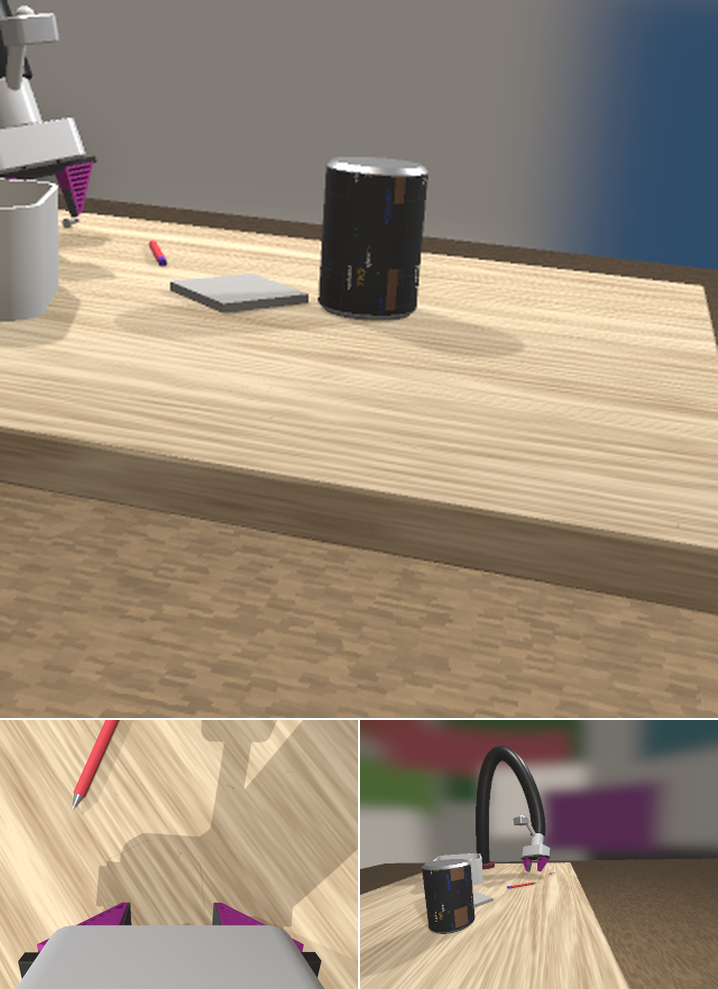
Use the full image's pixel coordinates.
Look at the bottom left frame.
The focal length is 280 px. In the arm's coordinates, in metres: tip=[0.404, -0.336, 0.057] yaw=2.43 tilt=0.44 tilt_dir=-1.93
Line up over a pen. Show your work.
Pen: pixel (94, 761)
Where the gripper would land: (176, 911)
Gap right in the image ≈ -0.052 m
Gap up in the image ≈ 0.094 m
Image right, in the arm's axes = (cos(yaw), sin(yaw)) = (cos(2.43), sin(2.43)) = (-0.757, 0.653)
Image up, in the arm's axes = (-sin(yaw), cos(yaw)) = (-0.653, -0.757)
Move = gap right · image right + gap up · image up = -0.052 · (-0.757, 0.653) + 0.094 · (-0.653, -0.757) = (-0.022, -0.105) m
New position = tip + move = (0.404, -0.336) + (-0.022, -0.105) = (0.382, -0.441) m
Distance to move = √((-0.022)² + (-0.105)²) = 0.107 m
Lined up before moving (within 0.02 m)? 0.107 ≥ 0.02, so no
